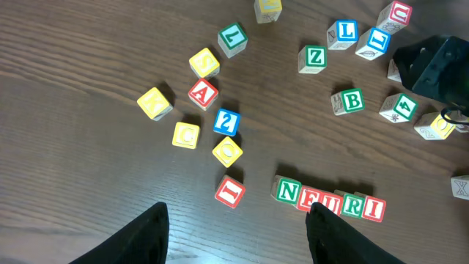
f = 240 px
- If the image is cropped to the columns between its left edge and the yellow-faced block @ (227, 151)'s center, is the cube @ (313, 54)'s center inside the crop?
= no
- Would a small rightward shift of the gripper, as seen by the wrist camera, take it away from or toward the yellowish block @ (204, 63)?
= away from
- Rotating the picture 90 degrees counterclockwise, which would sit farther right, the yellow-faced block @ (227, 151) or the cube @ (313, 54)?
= the yellow-faced block
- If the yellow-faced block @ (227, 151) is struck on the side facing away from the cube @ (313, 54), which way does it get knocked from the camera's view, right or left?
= right
